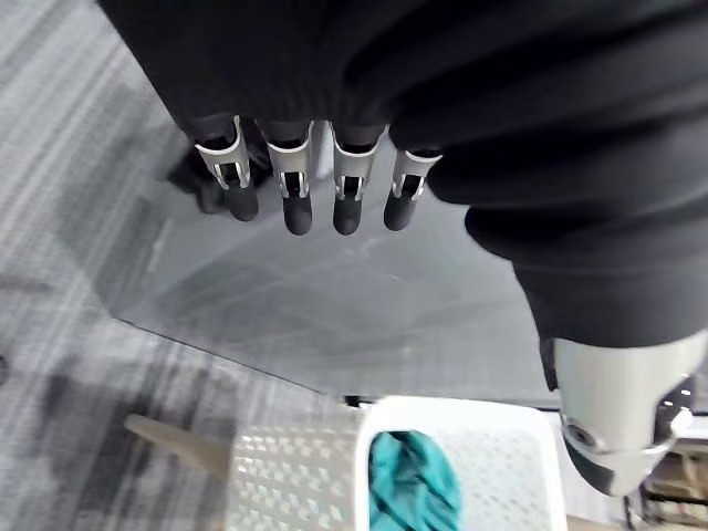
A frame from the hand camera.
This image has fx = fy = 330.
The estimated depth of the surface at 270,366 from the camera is 26.6 inches.
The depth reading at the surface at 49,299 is 19.4 inches.
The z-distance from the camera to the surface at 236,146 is 4.3 inches.
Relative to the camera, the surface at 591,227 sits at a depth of 2.5 inches.
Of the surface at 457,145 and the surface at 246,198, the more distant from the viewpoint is the surface at 246,198.
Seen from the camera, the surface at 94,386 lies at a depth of 20.1 inches.
